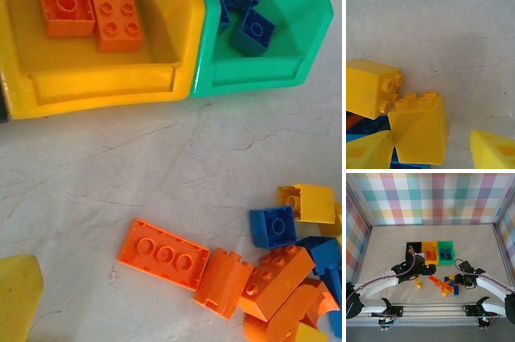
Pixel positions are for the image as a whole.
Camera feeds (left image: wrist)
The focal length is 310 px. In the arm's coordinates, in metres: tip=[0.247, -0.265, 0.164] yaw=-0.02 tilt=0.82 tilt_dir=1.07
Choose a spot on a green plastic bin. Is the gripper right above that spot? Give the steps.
Green plastic bin: at (261, 81)
Where the gripper would land: (104, 248)
Offset right in the image: about 0.113 m
Offset up in the image: about 0.134 m
Image right, in the arm's axes = (cos(yaw), sin(yaw)) = (cos(-0.02), sin(-0.02)) = (1.000, -0.020)
Image up, in the arm's axes = (-sin(yaw), cos(yaw)) = (0.020, 1.000)
Move = offset right * image right + offset up * image up = 0.113 * (1.000, -0.020) + 0.134 * (0.020, 1.000) = (0.116, 0.132) m
Goal = tip + move = (0.247, -0.265) + (0.116, 0.132) = (0.363, -0.133) m
Length of the move = sqrt(0.116^2 + 0.132^2) = 0.176 m
Lined up (within 0.02 m)? 0.176 >= 0.02, so no
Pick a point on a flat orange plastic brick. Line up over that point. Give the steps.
Flat orange plastic brick: at (162, 252)
Where the gripper would land: (104, 248)
Offset right in the image: about 0.040 m
Offset up in the image: about -0.004 m
Image right, in the arm's axes = (cos(yaw), sin(yaw)) = (cos(-0.02), sin(-0.02)) = (1.000, -0.020)
Image up, in the arm's axes = (-sin(yaw), cos(yaw)) = (0.020, 1.000)
Move = offset right * image right + offset up * image up = 0.040 * (1.000, -0.020) + (-0.004) * (0.020, 1.000) = (0.040, -0.005) m
Goal = tip + move = (0.247, -0.265) + (0.040, -0.005) = (0.287, -0.270) m
Length of the move = sqrt(0.040^2 + (-0.005)^2) = 0.040 m
Lined up already (within 0.02 m)? 0.040 >= 0.02, so no
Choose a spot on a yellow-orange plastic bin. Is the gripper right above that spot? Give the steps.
Yellow-orange plastic bin: at (103, 89)
Where the gripper would land: (104, 248)
Offset right in the image: about -0.015 m
Offset up in the image: about 0.101 m
Image right, in the arm's axes = (cos(yaw), sin(yaw)) = (cos(-0.02), sin(-0.02)) = (1.000, -0.020)
Image up, in the arm's axes = (-sin(yaw), cos(yaw)) = (0.020, 1.000)
Move = offset right * image right + offset up * image up = -0.015 * (1.000, -0.020) + 0.101 * (0.020, 1.000) = (-0.013, 0.101) m
Goal = tip + move = (0.247, -0.265) + (-0.013, 0.101) = (0.234, -0.164) m
Length of the move = sqrt((-0.013)^2 + 0.101^2) = 0.102 m
Lined up (within 0.02 m)? 0.102 >= 0.02, so no
